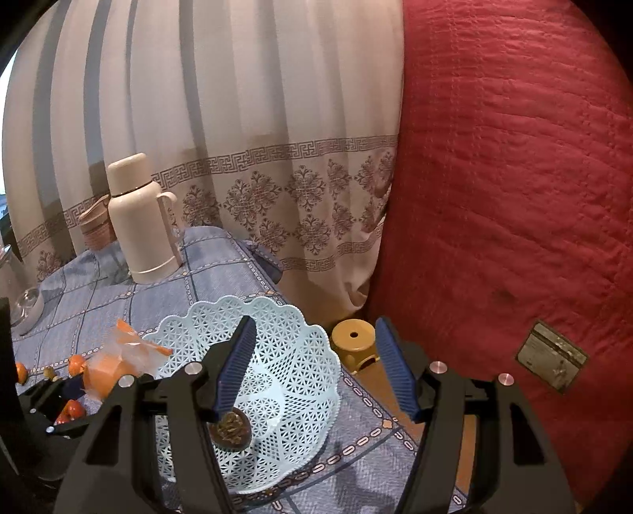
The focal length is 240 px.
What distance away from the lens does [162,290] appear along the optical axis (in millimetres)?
370

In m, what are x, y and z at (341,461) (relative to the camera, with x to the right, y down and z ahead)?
(0.022, 0.175, 0.153)

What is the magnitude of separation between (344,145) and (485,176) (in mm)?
493

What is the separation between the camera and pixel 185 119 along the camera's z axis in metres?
0.522

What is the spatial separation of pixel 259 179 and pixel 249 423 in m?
0.677

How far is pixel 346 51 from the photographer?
24.48 inches

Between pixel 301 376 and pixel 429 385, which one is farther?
pixel 301 376

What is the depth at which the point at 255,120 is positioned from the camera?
60.6 centimetres

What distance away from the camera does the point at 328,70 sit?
0.626 metres

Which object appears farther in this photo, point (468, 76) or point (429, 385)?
point (468, 76)

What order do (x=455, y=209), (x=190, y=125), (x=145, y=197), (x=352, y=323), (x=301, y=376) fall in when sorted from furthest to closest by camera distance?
(x=352, y=323), (x=455, y=209), (x=190, y=125), (x=145, y=197), (x=301, y=376)

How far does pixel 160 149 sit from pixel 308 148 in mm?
436

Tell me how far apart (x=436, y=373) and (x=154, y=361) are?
7.42 inches

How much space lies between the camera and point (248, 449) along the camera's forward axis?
0.160 metres

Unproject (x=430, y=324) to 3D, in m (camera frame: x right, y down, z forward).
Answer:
(0.464, 0.271, 0.882)

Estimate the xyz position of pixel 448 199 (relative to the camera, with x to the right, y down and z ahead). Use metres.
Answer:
(0.471, -0.205, 0.759)

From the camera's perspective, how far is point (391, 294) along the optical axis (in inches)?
41.62

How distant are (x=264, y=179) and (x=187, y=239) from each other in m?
0.315

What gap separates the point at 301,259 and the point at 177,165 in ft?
1.735

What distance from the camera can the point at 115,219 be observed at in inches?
13.18

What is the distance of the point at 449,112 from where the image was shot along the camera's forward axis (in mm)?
675

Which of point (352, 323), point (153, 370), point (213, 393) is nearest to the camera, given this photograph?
point (213, 393)

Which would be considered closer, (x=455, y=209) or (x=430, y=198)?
(x=455, y=209)
